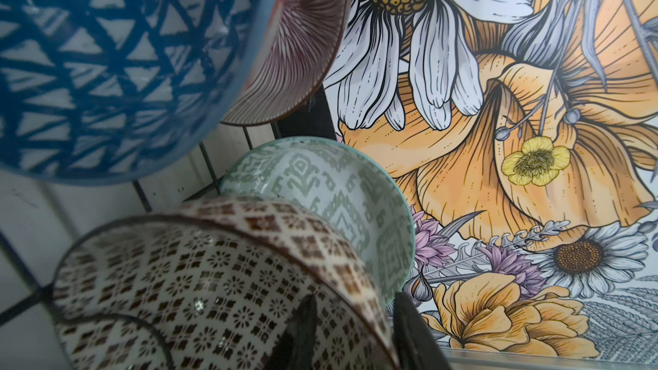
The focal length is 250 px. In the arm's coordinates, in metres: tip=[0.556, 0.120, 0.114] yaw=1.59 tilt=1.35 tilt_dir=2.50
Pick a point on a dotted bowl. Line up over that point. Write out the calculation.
Dotted bowl: pixel (196, 276)
Where the gripper would land: (190, 304)
Offset right in the image ≈ -0.003 m
Offset up in the image ≈ 0.012 m
Image right, in the arm's axes = (cos(yaw), sin(yaw)) = (cos(1.59), sin(1.59)) = (-0.019, 1.000)
Image up, in the arm's axes = (-sin(yaw), cos(yaw)) = (-1.000, -0.019)
Move = offset right × image right + offset up × image up = -0.003 × (-0.019, 1.000) + 0.012 × (-1.000, -0.019) = (-0.012, -0.003) m
Target = tip + move = (0.556, 0.120) + (-0.012, -0.003) = (0.544, 0.117) m
Distance to move = √((-0.012)² + (-0.003)²) = 0.012 m
Lined up before moving (within 0.02 m)? 0.012 < 0.02, so yes
